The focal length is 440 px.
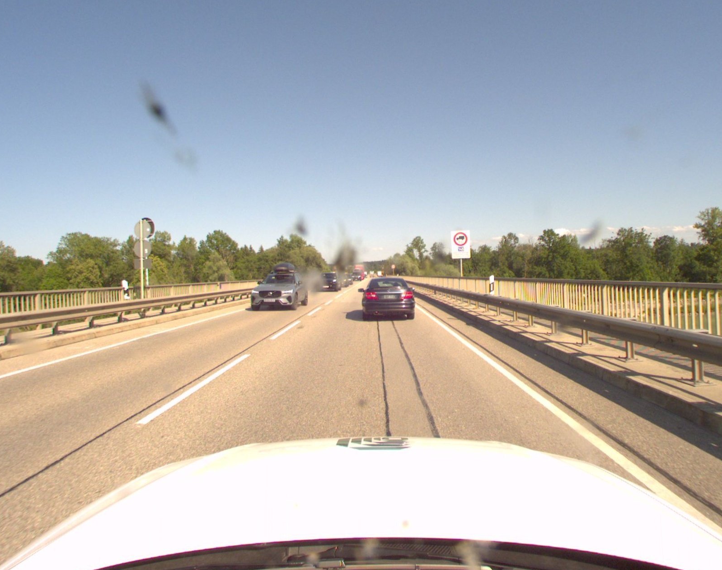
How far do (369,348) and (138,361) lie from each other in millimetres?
4316

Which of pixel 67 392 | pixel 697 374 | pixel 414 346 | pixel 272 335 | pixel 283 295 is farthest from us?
pixel 283 295

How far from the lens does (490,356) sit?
25.9 feet

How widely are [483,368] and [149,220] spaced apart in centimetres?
1497

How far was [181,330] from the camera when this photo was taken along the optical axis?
12.7 m

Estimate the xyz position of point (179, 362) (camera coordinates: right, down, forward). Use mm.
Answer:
(-3266, 1369, 7975)

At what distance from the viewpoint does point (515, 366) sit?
7.07 meters

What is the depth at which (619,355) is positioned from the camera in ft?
22.1

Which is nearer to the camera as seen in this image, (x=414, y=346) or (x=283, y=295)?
(x=414, y=346)

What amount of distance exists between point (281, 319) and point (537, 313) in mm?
8968

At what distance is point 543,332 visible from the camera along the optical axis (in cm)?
946

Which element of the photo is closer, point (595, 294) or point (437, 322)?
point (595, 294)

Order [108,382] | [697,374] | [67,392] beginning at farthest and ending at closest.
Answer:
[108,382] > [67,392] > [697,374]

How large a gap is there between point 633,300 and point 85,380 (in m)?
9.36

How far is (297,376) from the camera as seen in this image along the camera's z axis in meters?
6.78

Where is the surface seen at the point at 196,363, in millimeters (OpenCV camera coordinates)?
(-2909, 1363, 7863)

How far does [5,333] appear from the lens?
359 inches

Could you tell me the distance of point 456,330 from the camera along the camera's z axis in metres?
11.5

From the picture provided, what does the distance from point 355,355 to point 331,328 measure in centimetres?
440

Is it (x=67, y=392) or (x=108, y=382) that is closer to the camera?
(x=67, y=392)

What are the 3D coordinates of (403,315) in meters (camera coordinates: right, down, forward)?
(1.31, 0.92, 13.41)

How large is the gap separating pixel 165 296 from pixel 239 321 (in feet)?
17.9

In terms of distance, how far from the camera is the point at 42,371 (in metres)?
7.33
